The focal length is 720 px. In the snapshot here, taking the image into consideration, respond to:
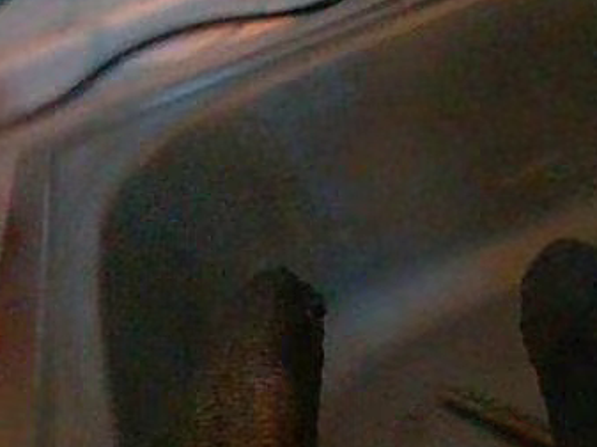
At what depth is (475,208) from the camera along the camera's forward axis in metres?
0.435

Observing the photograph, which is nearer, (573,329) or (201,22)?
(573,329)

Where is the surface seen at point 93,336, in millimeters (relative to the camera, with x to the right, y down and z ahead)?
(-62, 35, 223)

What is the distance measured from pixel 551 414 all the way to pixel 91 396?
13.9 cm

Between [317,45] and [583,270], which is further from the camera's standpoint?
[317,45]

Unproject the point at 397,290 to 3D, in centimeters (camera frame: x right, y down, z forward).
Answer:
(6.0, 4.1, 42.9)

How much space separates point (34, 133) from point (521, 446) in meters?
0.306

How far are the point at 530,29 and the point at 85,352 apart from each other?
0.315m

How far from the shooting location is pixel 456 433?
0.358 meters

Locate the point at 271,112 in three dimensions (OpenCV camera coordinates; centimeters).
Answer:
(-1.3, -5.7, 38.1)

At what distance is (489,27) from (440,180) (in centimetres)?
9.2

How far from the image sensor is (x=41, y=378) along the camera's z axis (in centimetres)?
20.5

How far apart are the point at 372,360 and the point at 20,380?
23.9cm

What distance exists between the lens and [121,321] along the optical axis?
0.821ft

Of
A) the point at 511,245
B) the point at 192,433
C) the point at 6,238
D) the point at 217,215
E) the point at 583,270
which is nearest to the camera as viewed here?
the point at 192,433

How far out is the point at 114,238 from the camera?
0.297 meters

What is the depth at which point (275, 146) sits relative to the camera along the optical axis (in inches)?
15.13

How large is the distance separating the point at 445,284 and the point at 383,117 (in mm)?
111

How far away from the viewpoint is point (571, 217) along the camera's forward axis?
45.2 centimetres

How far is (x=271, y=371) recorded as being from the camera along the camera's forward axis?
7.4 cm

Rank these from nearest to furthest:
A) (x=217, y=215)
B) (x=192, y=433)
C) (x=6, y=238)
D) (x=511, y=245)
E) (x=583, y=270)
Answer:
1. (x=192, y=433)
2. (x=583, y=270)
3. (x=6, y=238)
4. (x=217, y=215)
5. (x=511, y=245)

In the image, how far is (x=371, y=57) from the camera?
39.1cm

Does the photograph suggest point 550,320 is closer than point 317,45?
Yes
